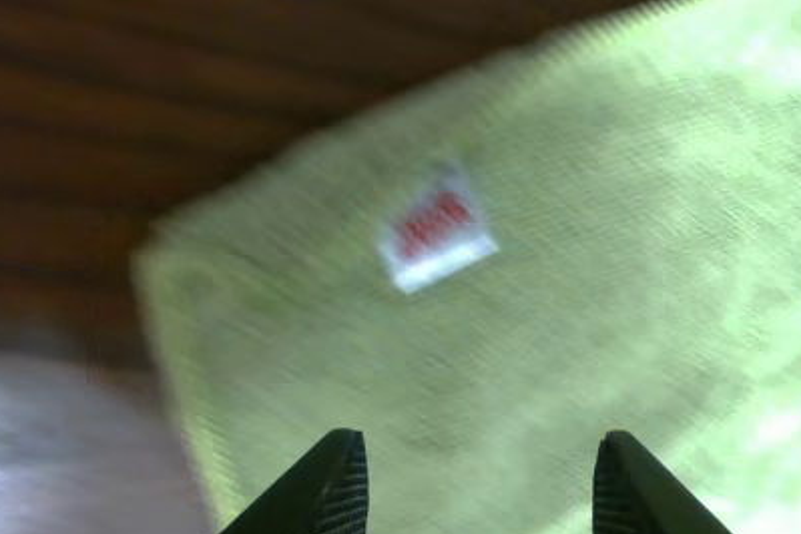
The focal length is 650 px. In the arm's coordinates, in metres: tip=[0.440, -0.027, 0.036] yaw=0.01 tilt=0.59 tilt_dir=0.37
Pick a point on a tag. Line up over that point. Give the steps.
Tag: pixel (438, 231)
Going straight down, the gripper lands at: (349, 346)
Error right in the image ≈ 0.020 m
Error up in the image ≈ 0.022 m
Image right, in the arm's axes = (cos(yaw), sin(yaw)) = (cos(0.01), sin(0.01)) = (1.000, 0.010)
Image up, in the arm's axes = (-sin(yaw), cos(yaw)) = (-0.010, 1.000)
Move = error right × image right + error up × image up = 0.020 × (1.000, 0.010) + 0.022 × (-0.010, 1.000) = (0.020, 0.022) m
Target = tip + move = (0.440, -0.027) + (0.020, 0.022) = (0.460, -0.005) m
Length of the move = √(0.020² + 0.022²) = 0.030 m
Already lined up (within 0.02 m)? 0.030 ≥ 0.02, so no
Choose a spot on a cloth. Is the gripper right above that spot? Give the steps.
Cloth: pixel (671, 272)
Going straight down, the gripper lands at: (349, 346)
Error right in the image ≈ 0.090 m
Error up in the image ≈ 0.002 m
Image right, in the arm's axes = (cos(yaw), sin(yaw)) = (cos(0.01), sin(0.01)) = (1.000, 0.010)
Image up, in the arm's axes = (-sin(yaw), cos(yaw)) = (-0.010, 1.000)
Move = error right × image right + error up × image up = 0.090 × (1.000, 0.010) + 0.002 × (-0.010, 1.000) = (0.090, 0.003) m
Target = tip + move = (0.440, -0.027) + (0.090, 0.003) = (0.530, -0.024) m
Length of the move = √(0.090² + 0.003²) = 0.090 m
Lined up (within 0.02 m)? 0.090 ≥ 0.02, so no
